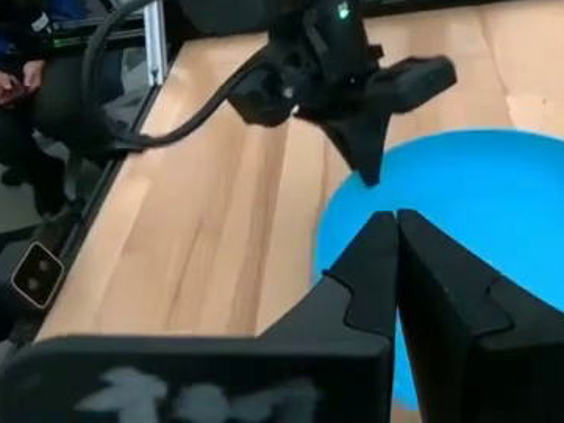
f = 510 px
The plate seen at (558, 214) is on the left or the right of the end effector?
It's right for the plate.
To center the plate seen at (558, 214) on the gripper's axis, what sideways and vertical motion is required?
Shift 15.4 cm to the right and 13.2 cm down.
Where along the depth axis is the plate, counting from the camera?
Somewhere near 38.8 cm.
